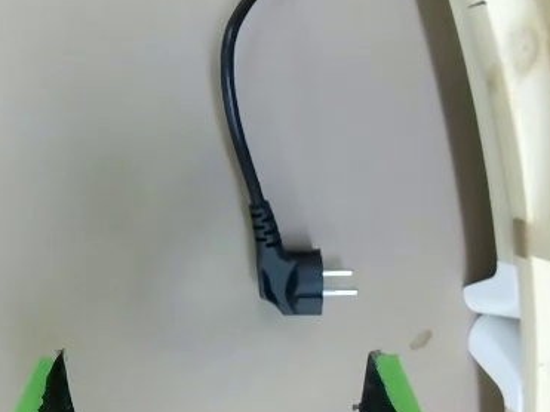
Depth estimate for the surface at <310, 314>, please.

27.7 cm.

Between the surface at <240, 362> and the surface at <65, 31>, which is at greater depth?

The surface at <240, 362>.

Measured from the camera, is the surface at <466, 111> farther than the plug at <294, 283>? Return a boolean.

True

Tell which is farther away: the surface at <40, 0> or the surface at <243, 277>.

The surface at <243, 277>.

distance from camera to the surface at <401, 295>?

32.1 cm.

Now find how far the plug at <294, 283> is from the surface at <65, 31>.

17.6 cm.

